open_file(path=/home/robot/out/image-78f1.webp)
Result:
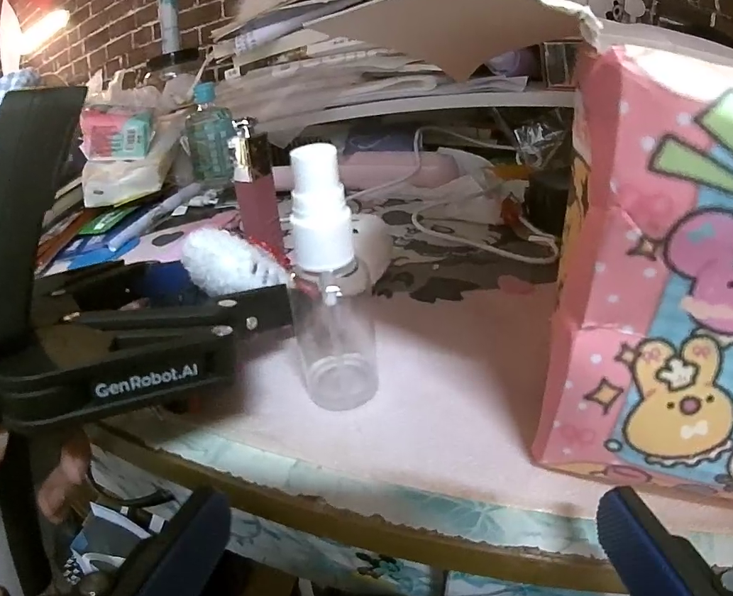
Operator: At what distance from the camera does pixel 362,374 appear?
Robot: Approximately 16.6 cm
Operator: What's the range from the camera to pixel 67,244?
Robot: Approximately 37.3 cm
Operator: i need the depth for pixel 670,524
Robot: Approximately 10.7 cm
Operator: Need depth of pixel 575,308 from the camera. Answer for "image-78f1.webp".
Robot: Approximately 10.1 cm
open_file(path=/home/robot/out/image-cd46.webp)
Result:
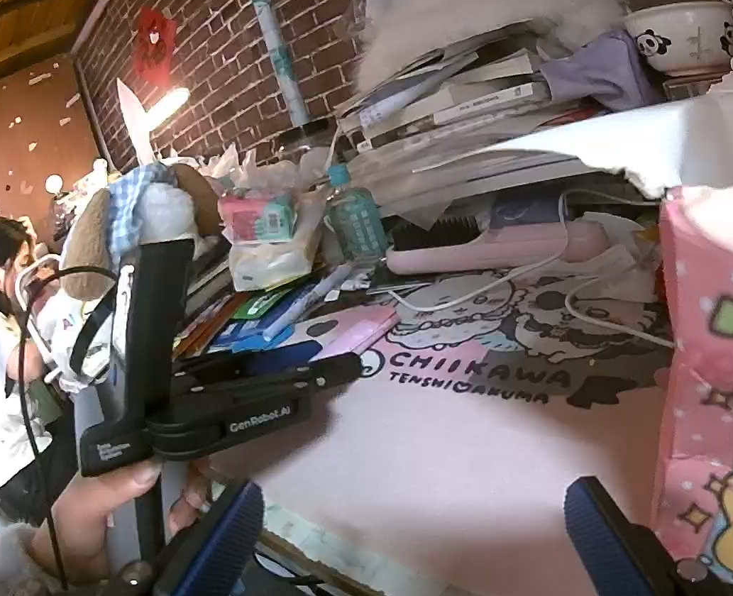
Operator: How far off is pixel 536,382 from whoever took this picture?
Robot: Approximately 22.4 cm
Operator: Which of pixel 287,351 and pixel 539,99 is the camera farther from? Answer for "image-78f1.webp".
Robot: Pixel 539,99
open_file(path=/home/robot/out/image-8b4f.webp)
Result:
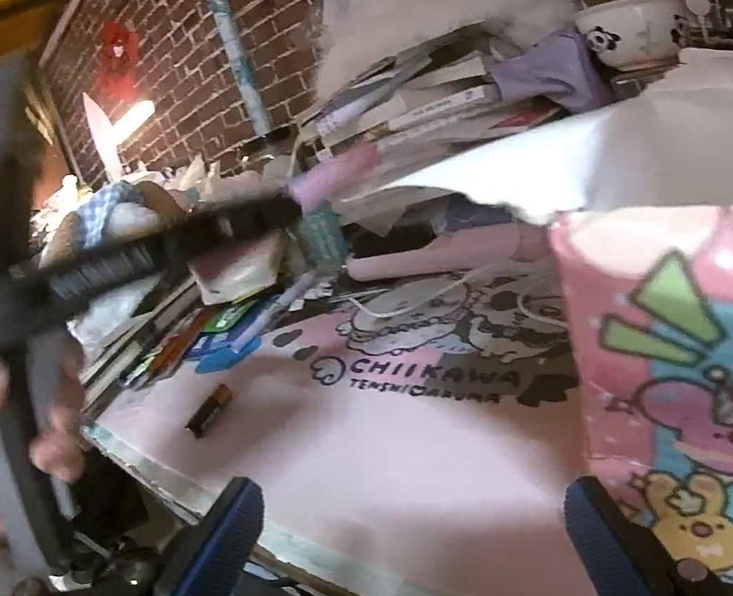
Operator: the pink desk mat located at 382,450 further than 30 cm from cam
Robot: No
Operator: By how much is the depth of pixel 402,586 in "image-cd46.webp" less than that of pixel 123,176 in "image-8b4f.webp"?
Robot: 120.4 cm
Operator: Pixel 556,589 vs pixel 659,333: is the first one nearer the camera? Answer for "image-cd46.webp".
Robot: Yes
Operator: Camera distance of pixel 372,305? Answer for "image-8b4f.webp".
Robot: Approximately 38.2 cm
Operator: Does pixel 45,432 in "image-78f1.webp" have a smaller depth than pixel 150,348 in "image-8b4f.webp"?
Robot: Yes
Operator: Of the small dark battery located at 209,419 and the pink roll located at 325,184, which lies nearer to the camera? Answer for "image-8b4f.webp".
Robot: The pink roll
